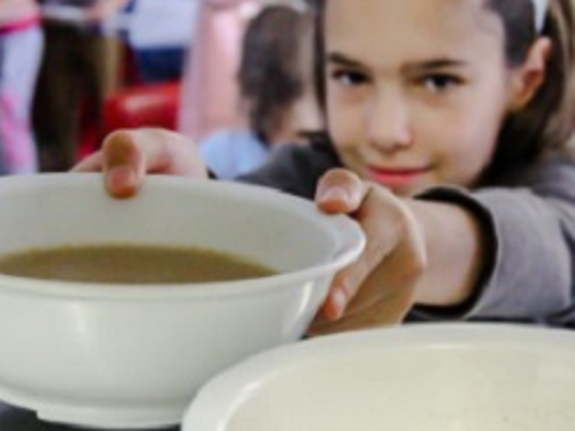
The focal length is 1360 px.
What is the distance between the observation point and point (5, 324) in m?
0.70

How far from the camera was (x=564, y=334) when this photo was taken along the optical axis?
0.68 m

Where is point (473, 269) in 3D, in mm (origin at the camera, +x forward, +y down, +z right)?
(1656, 64, 220)

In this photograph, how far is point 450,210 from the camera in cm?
162

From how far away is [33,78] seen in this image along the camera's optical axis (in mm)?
2372

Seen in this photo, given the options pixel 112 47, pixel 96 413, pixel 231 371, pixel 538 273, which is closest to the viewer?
pixel 231 371

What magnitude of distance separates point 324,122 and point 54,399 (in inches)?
45.8

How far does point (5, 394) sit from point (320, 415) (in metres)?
0.22

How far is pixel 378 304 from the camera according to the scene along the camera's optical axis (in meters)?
1.21

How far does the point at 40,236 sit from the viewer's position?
862mm

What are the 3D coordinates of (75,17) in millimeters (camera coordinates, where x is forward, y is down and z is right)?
(2354, -342, -366)

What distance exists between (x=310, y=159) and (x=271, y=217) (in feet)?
3.37

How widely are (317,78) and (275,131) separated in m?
0.13

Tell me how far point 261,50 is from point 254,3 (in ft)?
0.30

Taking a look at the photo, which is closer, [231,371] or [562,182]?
[231,371]

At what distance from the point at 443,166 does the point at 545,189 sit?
5.4 inches

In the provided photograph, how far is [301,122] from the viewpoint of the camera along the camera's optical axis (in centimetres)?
193

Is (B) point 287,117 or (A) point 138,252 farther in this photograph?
(B) point 287,117

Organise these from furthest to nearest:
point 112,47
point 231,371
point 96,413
point 112,47, point 96,413, point 231,371

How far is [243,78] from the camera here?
204cm

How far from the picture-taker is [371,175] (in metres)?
1.80

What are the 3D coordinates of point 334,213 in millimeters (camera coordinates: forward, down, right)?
(810, -1, 27)

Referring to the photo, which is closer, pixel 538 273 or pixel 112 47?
pixel 538 273
